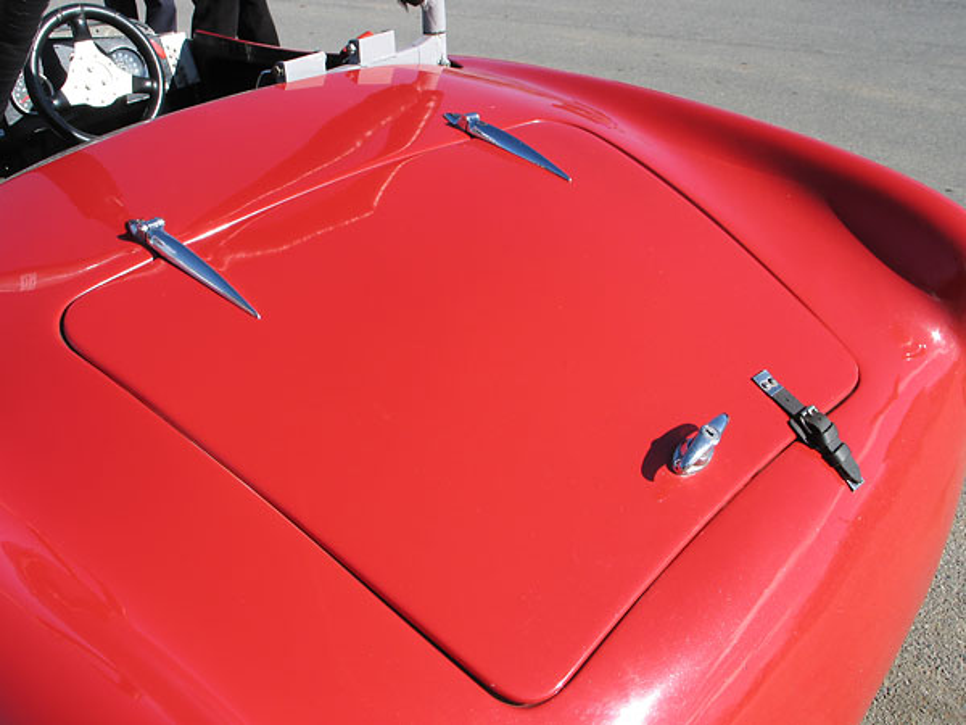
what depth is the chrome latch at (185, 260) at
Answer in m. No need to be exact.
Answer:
around 1.4 m
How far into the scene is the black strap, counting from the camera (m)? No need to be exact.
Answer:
around 1.4 m
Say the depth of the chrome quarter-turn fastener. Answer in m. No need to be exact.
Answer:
around 1.3 m
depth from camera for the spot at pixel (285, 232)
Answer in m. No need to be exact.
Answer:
around 1.5 m
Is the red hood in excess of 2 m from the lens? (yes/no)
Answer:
no
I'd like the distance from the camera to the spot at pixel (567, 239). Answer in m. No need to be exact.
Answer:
around 1.5 m
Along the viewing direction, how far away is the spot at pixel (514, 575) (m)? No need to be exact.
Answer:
around 1.2 m
